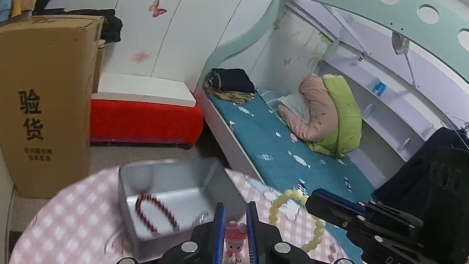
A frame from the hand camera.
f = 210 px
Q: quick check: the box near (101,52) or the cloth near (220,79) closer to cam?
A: box
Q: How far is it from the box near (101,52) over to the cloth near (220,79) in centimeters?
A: 80.4
